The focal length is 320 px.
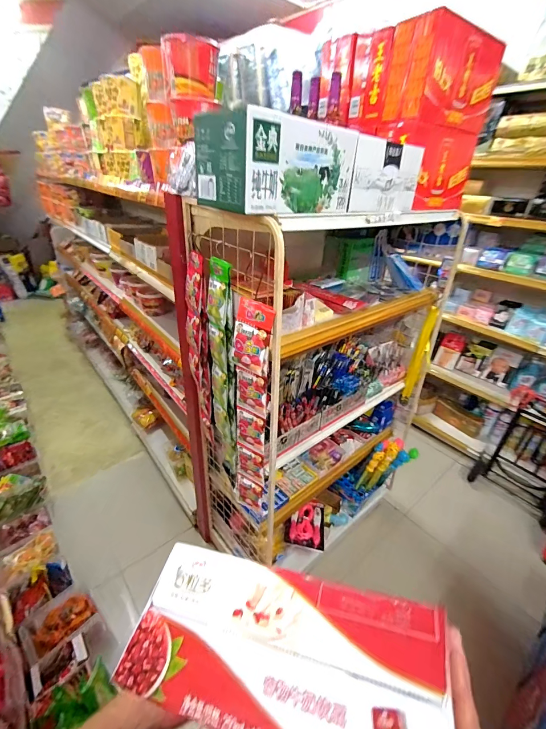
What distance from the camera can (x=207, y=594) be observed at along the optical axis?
0.300m

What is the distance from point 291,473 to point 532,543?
130.4 cm

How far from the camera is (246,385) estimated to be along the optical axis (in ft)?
2.426

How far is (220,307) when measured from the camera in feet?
2.401

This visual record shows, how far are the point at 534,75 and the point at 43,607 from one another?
2.806 metres

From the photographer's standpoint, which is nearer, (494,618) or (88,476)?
(494,618)

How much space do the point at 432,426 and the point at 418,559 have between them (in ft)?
2.803

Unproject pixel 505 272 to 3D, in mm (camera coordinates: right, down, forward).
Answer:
(1236, -490, 1702)

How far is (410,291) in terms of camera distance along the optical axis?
115.6cm

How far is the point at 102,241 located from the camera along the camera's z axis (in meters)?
1.590

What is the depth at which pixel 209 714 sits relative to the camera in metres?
0.236

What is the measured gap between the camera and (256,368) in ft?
2.199

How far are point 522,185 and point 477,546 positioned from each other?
5.802 feet

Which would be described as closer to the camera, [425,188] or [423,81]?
[423,81]

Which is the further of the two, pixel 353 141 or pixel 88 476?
pixel 88 476

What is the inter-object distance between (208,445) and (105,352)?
1717 millimetres

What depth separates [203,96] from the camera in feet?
2.525

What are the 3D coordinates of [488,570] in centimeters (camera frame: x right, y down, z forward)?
(92.1, 87.7, 136.6)

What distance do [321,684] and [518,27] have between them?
2.229 m

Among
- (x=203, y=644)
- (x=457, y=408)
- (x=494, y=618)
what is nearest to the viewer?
(x=203, y=644)

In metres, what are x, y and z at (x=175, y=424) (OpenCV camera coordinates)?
(-0.446, 0.275, 1.460)

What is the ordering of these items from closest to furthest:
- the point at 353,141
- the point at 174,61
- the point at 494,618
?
the point at 353,141, the point at 174,61, the point at 494,618

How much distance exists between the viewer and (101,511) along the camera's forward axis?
180.6 centimetres
